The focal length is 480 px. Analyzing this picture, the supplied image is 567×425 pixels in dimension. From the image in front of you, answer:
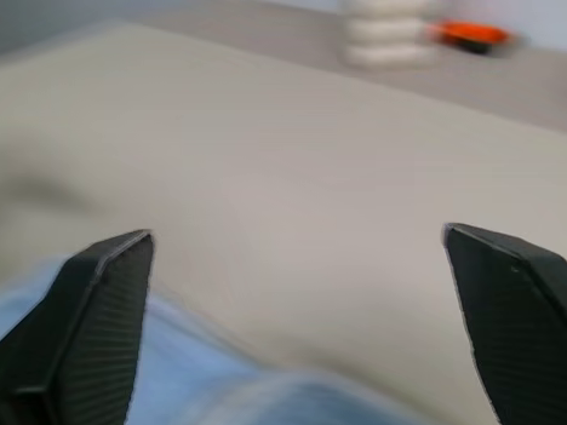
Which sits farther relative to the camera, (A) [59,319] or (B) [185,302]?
(B) [185,302]

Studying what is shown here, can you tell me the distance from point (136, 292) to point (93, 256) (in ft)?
0.04

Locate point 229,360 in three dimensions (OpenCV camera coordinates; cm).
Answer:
(-2.6, 7.2, 23.2)

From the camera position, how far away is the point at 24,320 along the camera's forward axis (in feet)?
0.21

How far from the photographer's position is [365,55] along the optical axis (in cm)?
54.6

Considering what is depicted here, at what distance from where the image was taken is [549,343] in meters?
0.07

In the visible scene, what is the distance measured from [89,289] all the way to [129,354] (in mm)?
18

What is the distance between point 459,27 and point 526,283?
0.62 m

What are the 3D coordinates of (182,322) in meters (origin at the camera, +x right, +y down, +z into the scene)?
(-0.054, 0.059, 0.252)

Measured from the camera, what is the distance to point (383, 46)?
54.6 centimetres

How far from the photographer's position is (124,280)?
0.08m

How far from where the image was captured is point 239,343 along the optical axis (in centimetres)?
24.5

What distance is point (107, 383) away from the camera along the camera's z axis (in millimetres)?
70

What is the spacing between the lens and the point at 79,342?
62 mm

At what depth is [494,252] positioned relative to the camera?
0.273 feet

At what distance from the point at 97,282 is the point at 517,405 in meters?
0.07

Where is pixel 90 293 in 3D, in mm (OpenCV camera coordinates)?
(-28, 12, 67)
